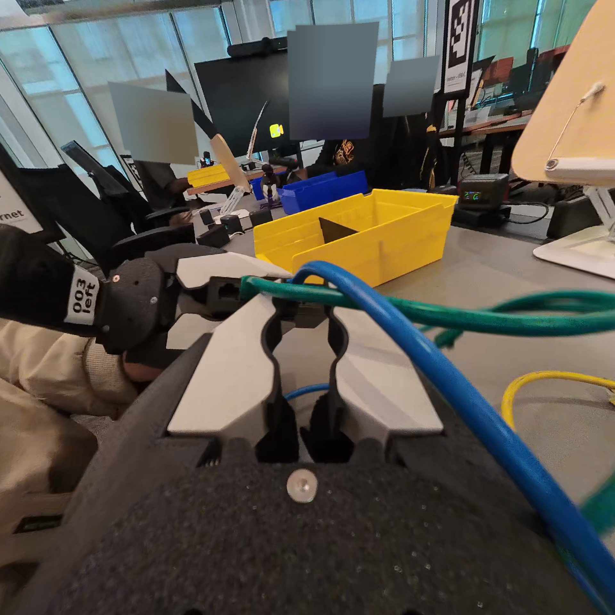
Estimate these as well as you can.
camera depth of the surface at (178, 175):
398.4 cm
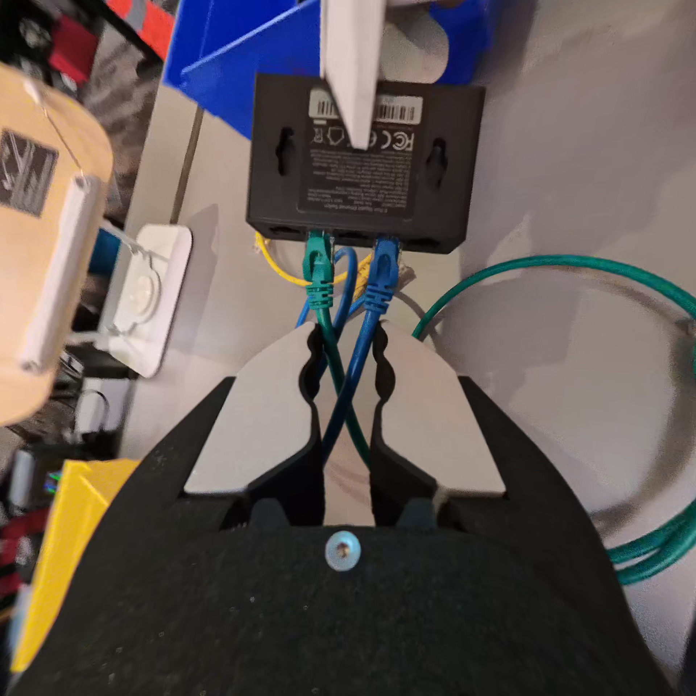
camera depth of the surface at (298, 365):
9.8 cm
